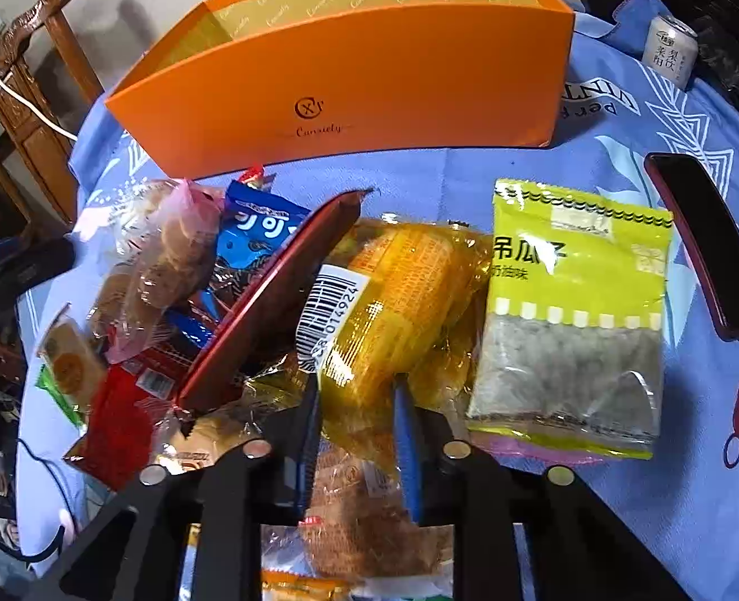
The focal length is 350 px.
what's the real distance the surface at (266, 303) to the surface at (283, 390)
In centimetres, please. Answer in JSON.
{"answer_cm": 4.0}

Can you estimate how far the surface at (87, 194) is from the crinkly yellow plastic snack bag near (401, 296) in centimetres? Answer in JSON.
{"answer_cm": 56.1}

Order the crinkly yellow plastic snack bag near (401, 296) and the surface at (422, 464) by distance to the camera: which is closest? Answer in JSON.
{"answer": "surface at (422, 464)"}

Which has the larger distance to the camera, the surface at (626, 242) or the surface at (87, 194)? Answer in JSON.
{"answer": "surface at (87, 194)"}

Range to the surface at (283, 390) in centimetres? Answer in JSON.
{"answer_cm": 13.7}

